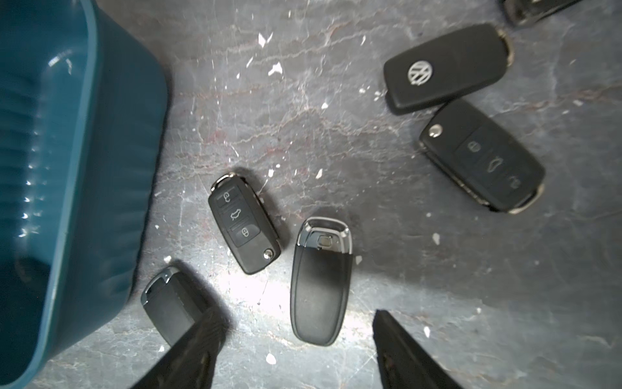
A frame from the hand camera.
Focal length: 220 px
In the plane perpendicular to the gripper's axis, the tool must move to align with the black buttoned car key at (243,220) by 1.6 inches left and 0.2 inches up.
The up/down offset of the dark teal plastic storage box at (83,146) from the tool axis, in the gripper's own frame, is 2.2 inches up.
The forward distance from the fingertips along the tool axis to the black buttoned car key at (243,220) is 2.6 inches.
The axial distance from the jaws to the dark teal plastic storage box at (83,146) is 2.2 inches.
